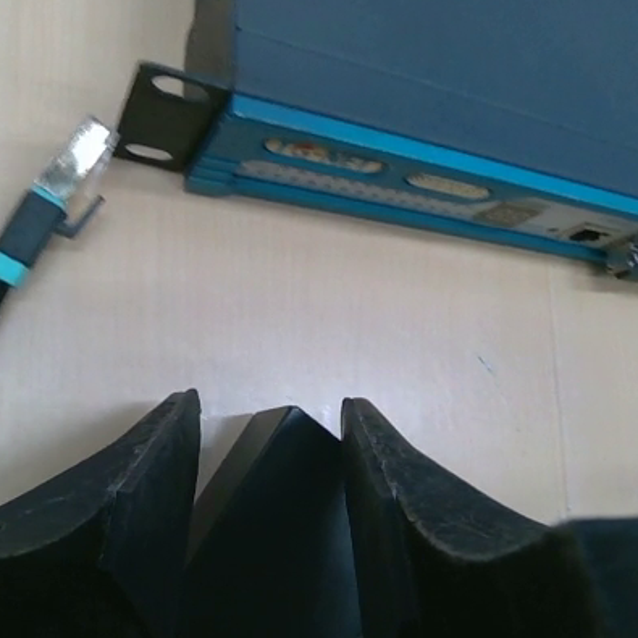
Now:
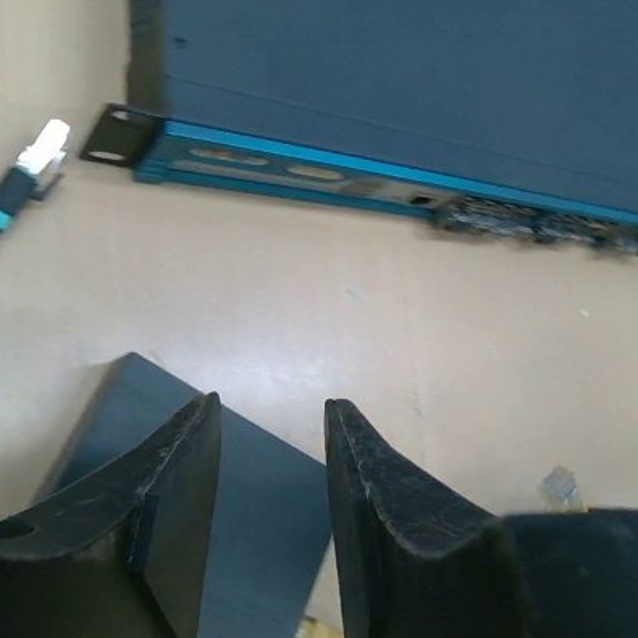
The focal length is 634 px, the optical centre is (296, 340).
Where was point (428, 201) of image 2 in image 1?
[598, 236]
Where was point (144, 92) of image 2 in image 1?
[207, 58]
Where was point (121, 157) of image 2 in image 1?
[170, 156]
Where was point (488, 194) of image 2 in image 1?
out of view
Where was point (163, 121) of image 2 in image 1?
[228, 96]
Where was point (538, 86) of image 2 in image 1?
out of view
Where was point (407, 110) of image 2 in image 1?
[586, 104]
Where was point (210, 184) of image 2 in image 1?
[295, 201]
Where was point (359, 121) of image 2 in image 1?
[518, 115]
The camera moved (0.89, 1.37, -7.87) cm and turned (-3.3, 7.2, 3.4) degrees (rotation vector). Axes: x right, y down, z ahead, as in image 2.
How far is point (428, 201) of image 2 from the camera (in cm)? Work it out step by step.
Same point in image 1: (598, 236)
Lens distortion: small
With the camera's turn undone = (598, 236) rotated by (3.3, -7.2, -3.4) degrees = (501, 189)
Disparity in x = 501 - 428 = 73 px
Pixels from centre = 501 - 296 = 205 px
Depth = (focal length × move right - pixels from centre × move ahead) / disparity = (634 × 0.89 - 205 × (-7.87)) / 73 = (564.26 - (-1613.35)) / 73 = 2177.61 / 73 = 29.8 cm
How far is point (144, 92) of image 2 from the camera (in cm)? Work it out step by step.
Same point in image 1: (207, 58)
Lens distortion: small
With the camera's turn undone = (207, 58) rotated by (3.3, -7.2, -3.4) degrees = (101, 13)
Disparity in y = 13 - 92 = -79 px
Pixels from centre = 13 - 340 = -327 px
Depth = (focal length × move down - pixels from centre × move ahead) / disparity = (634 × 1.37 - (-327) × (-7.87)) / (-79) = (868.58 - 2573.49) / (-79) = -1704.91 / (-79) = 21.6 cm
